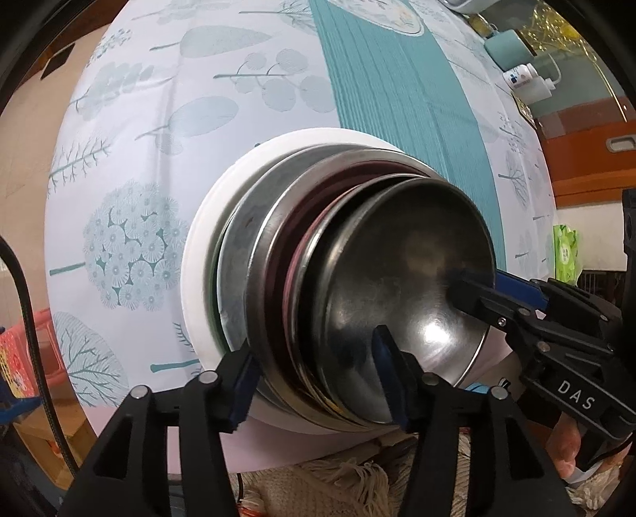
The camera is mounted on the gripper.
**Question:** Report the depth value at the surface at (135, 271).
1. 49 cm 2. 11 cm 3. 24 cm 4. 5 cm
**Answer:** 2

**Question:** What's the camera depth reading for the surface at (148, 150)?
1. 24 cm 2. 11 cm
**Answer:** 2

**Question:** Camera-to-surface at (365, 424) range?
1. 6 cm 2. 10 cm 3. 17 cm 4. 3 cm
**Answer:** 2

**Question:** The surface at (503, 183) or the surface at (224, 341): which one is farther away from the camera?
1. the surface at (224, 341) 2. the surface at (503, 183)
**Answer:** 2

